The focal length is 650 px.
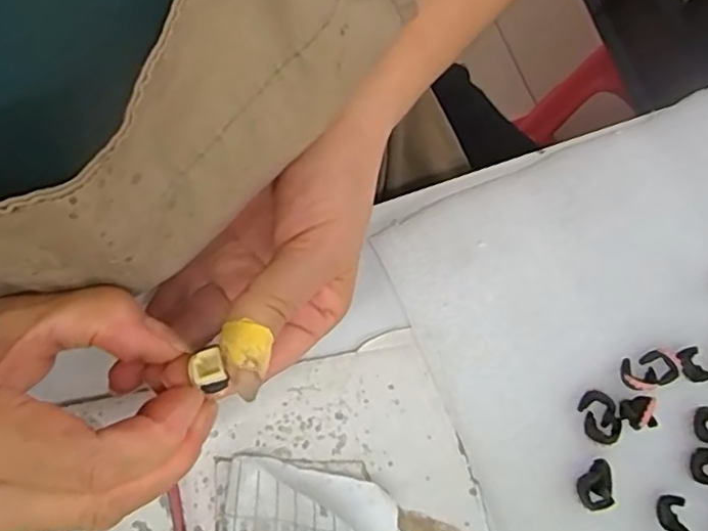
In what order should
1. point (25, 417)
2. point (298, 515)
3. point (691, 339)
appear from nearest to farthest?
1. point (25, 417)
2. point (298, 515)
3. point (691, 339)

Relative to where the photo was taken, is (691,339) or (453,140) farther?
(453,140)

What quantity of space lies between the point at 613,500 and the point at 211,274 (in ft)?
0.651

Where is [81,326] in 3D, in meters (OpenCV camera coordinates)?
(-0.089, 0.020, 0.209)

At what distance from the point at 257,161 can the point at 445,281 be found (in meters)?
0.126

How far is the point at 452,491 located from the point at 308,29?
204 mm

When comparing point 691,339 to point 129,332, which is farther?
point 691,339

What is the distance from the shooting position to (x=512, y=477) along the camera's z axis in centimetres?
29.0

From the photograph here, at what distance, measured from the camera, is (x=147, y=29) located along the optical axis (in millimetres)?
186

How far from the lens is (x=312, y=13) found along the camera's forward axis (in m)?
0.199

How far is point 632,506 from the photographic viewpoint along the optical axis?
288mm

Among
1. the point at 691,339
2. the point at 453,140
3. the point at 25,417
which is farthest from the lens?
the point at 453,140

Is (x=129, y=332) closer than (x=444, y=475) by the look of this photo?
Yes

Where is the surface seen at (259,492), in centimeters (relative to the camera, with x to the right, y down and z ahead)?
(-4.0, 9.6, 27.5)

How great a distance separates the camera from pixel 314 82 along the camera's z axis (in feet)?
0.692

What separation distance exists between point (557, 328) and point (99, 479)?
207 millimetres

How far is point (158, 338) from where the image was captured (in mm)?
217

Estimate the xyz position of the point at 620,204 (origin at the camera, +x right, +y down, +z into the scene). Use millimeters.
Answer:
(129, -30, 314)

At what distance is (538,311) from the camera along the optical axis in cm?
30.2

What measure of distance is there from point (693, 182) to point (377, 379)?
183 mm

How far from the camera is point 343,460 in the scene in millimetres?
289

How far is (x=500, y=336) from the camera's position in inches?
11.78

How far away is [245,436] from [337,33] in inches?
6.98
